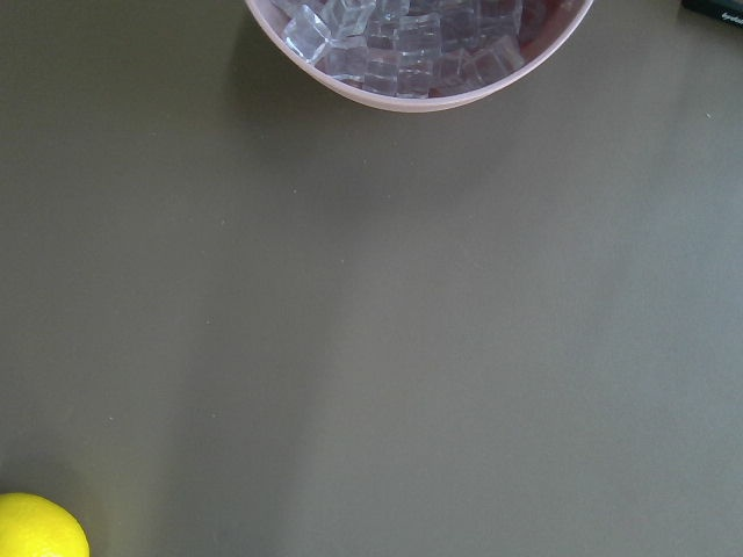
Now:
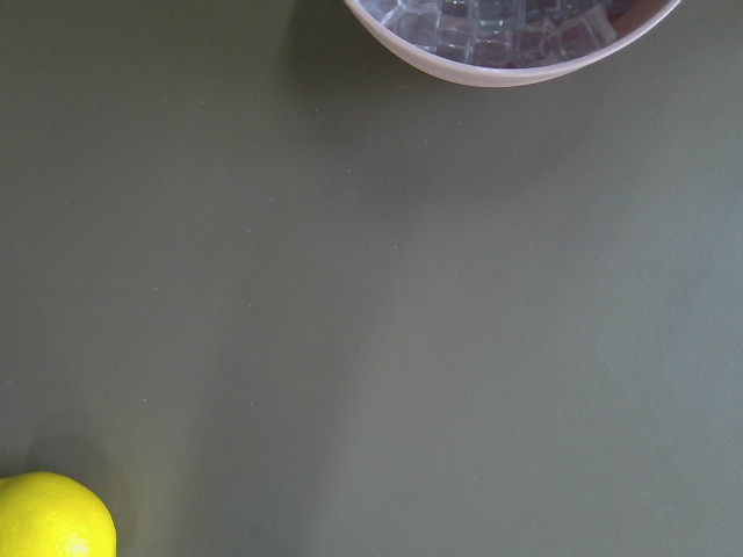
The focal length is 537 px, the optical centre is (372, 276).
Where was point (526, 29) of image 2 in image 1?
[445, 57]
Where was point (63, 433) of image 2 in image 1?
[33, 454]
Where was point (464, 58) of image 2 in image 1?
[391, 87]
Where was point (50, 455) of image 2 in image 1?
[21, 476]
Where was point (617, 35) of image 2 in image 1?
[525, 60]
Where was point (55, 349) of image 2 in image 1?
[21, 374]
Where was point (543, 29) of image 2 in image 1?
[459, 58]
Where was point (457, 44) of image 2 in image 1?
[384, 75]
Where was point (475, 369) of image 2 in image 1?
[421, 370]
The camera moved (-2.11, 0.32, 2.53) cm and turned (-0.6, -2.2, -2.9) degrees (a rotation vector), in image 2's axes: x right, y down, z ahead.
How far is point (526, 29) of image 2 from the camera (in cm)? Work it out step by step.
In image 1: (445, 57)
Lens distortion: small
Without the rotation = (445, 57) rotated by (0.6, 2.2, 2.9) degrees = (478, 54)
Parallax in x = 478 - 526 = -48 px
Pixels from centre = 478 - 372 = 106 px
Depth = (focal length · move right - pixels from centre · move ahead) / parallax = (537 · (-2.11) - 106 · 2.53) / (-48) = (-1133.07 - 268.18) / (-48) = -1401.25 / (-48) = 29.2 cm
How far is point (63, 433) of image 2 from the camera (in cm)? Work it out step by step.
In image 1: (33, 454)
Lens distortion: small
Without the rotation = (33, 454) rotated by (0.6, 2.2, 2.9) degrees = (54, 427)
Parallax in x = 54 - 63 = -9 px, too small to triangulate
Depth ≈ 35.5 cm
